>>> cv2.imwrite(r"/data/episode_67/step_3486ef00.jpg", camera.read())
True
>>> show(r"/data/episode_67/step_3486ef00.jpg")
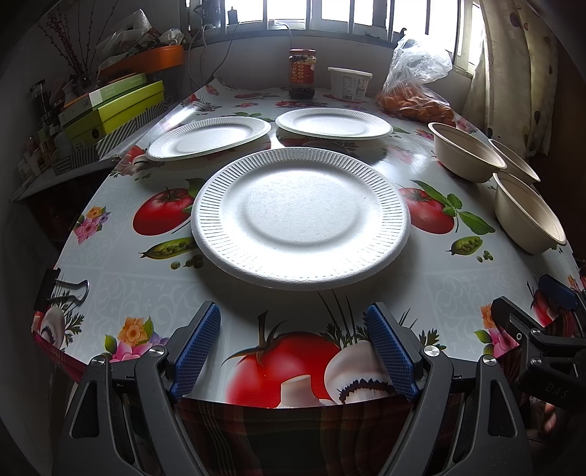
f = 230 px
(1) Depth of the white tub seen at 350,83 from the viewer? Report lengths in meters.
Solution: 0.440
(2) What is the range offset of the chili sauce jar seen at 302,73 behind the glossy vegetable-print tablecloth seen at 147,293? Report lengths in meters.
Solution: 0.292
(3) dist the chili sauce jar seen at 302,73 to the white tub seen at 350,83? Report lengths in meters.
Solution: 0.121
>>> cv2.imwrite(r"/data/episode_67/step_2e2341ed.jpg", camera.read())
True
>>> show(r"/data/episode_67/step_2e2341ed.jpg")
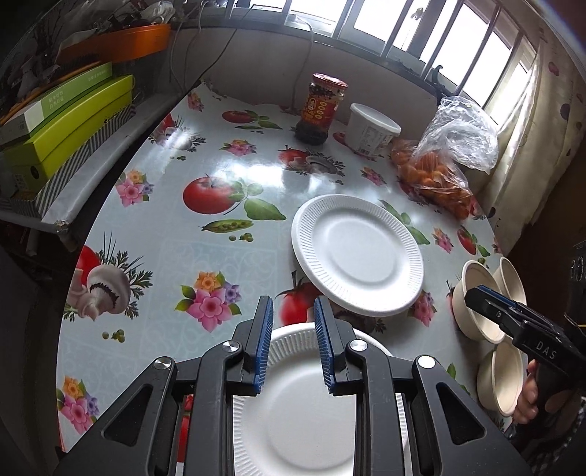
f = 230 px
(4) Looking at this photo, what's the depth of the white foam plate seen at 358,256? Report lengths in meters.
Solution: 0.262
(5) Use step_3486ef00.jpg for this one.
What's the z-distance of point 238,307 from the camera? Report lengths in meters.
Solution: 0.125
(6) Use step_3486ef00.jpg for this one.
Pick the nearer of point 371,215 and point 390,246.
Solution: point 390,246
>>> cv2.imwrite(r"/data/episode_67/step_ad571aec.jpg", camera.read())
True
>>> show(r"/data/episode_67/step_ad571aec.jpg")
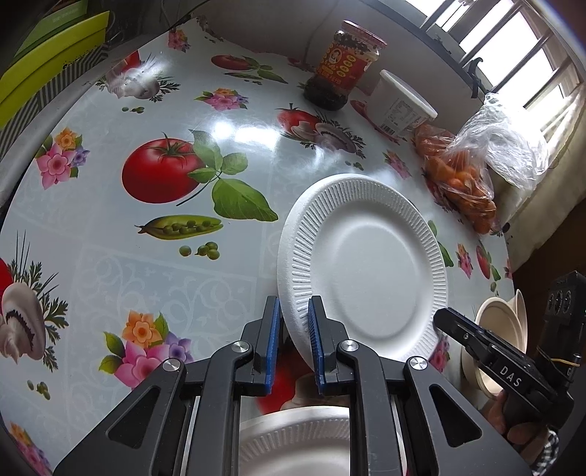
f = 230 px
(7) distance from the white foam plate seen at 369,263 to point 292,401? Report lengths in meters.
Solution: 0.115
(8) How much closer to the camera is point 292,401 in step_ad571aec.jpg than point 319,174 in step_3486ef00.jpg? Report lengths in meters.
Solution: 0.098
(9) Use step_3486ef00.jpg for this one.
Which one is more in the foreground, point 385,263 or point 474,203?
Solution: point 385,263
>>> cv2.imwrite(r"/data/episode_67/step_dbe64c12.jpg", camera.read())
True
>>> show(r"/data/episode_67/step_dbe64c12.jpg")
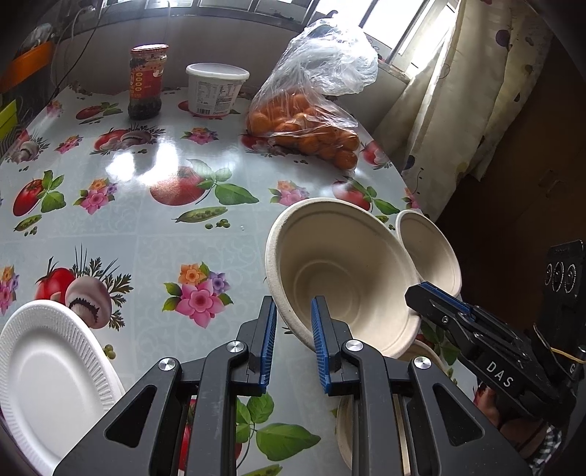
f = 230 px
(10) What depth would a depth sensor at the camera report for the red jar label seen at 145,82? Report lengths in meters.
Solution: 0.230
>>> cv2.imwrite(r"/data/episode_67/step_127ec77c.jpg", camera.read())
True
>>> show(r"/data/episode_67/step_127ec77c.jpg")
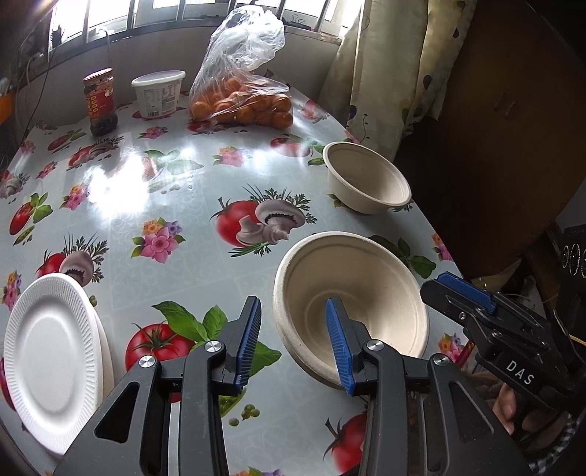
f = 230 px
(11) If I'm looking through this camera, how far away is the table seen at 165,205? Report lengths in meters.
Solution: 0.228
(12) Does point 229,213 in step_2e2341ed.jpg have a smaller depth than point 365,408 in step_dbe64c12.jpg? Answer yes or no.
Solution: No
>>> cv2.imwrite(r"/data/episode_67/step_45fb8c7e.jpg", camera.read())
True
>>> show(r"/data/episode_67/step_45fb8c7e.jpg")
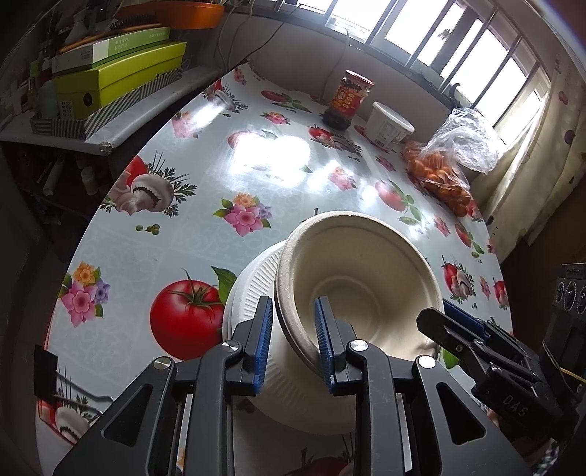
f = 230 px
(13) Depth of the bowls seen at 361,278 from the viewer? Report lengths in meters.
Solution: 0.182
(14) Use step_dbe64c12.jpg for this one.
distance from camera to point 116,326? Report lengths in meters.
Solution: 0.131
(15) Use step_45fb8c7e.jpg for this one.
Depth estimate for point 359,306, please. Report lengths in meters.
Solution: 0.176
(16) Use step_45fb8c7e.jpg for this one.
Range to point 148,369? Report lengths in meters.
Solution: 0.061
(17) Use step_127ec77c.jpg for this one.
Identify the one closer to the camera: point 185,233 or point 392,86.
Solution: point 185,233
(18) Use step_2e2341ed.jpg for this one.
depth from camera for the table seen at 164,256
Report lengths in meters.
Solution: 0.199
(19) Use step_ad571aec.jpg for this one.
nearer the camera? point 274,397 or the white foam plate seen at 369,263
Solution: point 274,397
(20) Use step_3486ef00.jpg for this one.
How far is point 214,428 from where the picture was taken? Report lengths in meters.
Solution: 0.080
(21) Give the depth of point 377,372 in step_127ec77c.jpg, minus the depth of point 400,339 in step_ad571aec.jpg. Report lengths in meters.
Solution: -0.089
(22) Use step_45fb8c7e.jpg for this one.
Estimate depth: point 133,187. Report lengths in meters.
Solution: 0.191
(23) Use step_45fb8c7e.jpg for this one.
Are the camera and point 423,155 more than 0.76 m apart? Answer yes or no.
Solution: No
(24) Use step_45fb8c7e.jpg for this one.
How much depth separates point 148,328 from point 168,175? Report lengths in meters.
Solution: 0.080
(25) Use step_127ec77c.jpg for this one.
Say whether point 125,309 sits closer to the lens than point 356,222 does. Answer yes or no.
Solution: Yes
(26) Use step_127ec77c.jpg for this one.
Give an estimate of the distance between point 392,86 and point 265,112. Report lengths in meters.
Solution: 0.330
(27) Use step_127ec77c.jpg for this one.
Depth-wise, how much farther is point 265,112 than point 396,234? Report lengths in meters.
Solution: 0.078
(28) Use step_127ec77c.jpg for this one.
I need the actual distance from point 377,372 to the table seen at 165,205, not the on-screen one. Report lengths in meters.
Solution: 0.256
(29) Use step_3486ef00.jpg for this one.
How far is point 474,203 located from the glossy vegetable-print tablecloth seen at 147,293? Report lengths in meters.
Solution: 0.335
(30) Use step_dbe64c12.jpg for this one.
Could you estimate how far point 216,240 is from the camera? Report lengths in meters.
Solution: 0.210
